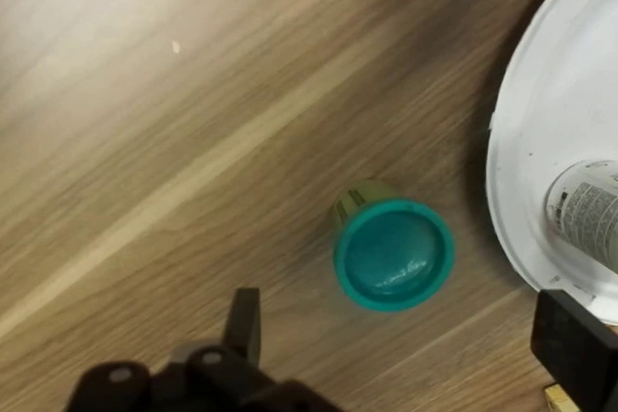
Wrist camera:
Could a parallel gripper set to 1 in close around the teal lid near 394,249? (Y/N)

N

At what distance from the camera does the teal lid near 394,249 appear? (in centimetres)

21.9 cm

